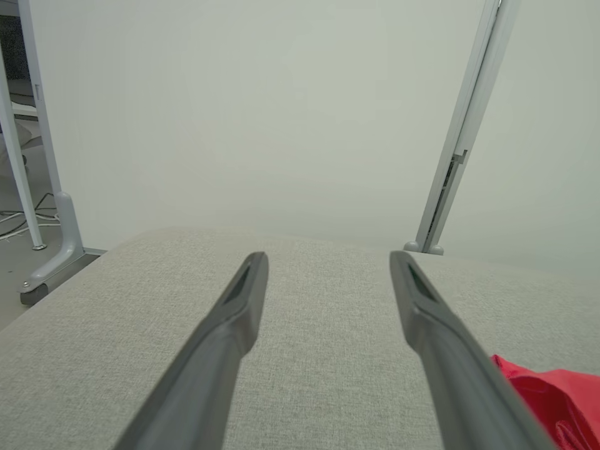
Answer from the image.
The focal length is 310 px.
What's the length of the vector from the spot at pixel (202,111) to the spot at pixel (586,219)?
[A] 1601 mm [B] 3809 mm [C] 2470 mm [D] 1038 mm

D

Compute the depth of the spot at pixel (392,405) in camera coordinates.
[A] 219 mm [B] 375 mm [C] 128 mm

A

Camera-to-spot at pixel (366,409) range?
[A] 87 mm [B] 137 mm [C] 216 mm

C

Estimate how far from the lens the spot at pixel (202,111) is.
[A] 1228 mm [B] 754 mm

B

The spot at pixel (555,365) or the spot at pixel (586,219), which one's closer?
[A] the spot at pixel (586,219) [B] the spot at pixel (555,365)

B

